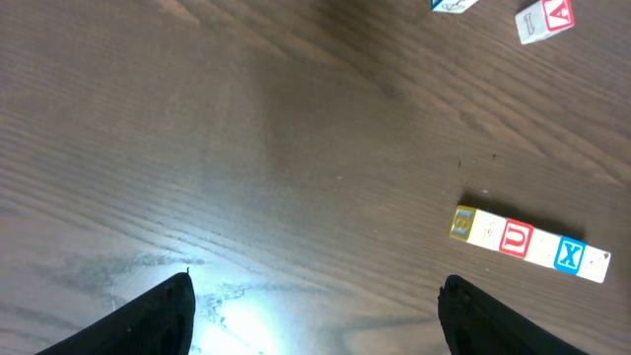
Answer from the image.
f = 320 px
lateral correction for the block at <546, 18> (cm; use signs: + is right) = 20.1
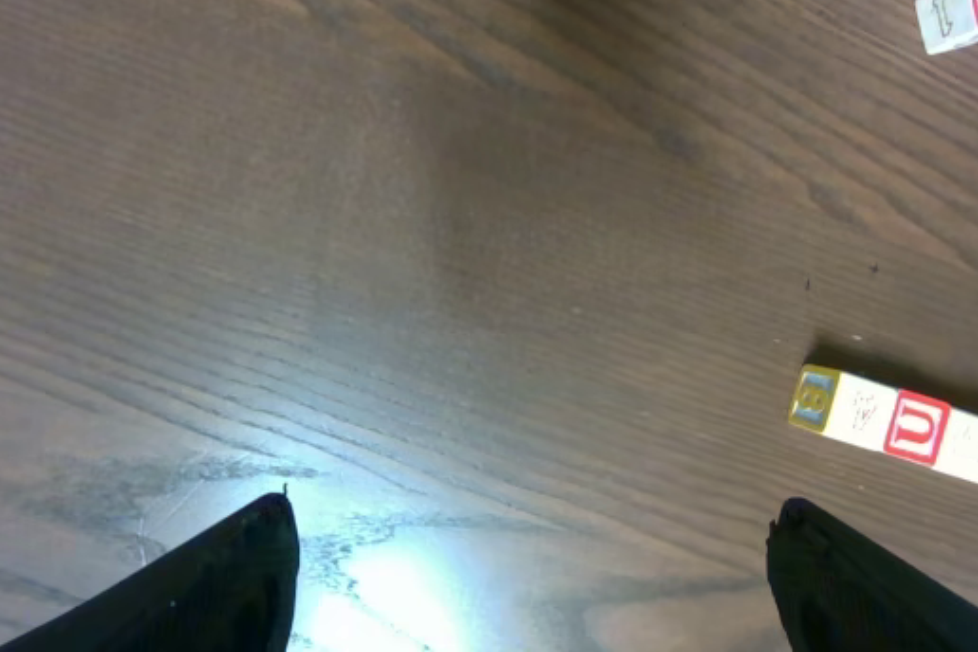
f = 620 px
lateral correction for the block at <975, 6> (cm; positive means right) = 20.1
